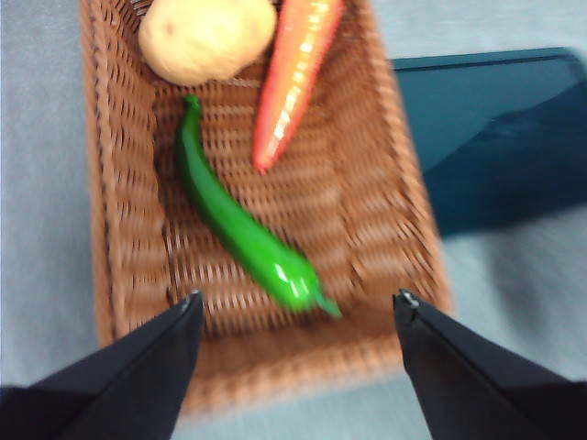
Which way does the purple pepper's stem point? The pepper is green, not purple
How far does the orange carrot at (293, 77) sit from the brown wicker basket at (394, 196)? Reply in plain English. The distance separating the brown wicker basket at (394, 196) and the orange carrot at (293, 77) is roughly 10.7 cm.
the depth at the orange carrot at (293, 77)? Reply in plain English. The camera sees the orange carrot at (293, 77) at a depth of 28.7 cm.
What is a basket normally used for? Holding or carrying things
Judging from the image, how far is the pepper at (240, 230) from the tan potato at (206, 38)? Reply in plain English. The real-world distance between the pepper at (240, 230) and the tan potato at (206, 38) is approximately 12.5 cm.
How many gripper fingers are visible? There are two gripper fingers visible.
